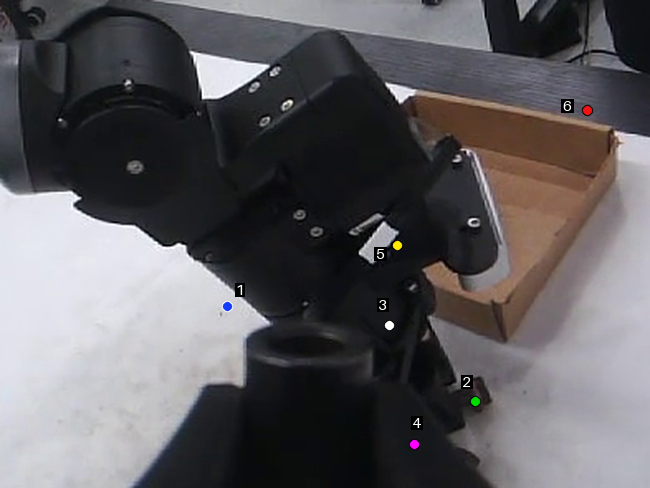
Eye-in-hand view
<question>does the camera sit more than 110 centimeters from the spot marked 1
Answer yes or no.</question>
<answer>no</answer>
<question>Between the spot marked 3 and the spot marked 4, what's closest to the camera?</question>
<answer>the spot marked 4</answer>
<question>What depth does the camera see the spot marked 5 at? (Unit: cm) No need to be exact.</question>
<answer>36 centimeters</answer>
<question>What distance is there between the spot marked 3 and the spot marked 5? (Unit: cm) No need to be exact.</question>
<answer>4 centimeters</answer>
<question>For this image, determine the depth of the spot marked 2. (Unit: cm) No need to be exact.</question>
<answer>45 centimeters</answer>
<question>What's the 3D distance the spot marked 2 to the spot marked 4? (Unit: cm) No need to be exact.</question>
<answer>37 centimeters</answer>
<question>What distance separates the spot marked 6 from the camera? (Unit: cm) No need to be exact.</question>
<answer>60 centimeters</answer>
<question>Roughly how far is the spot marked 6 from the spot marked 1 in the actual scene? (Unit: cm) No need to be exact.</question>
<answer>30 centimeters</answer>
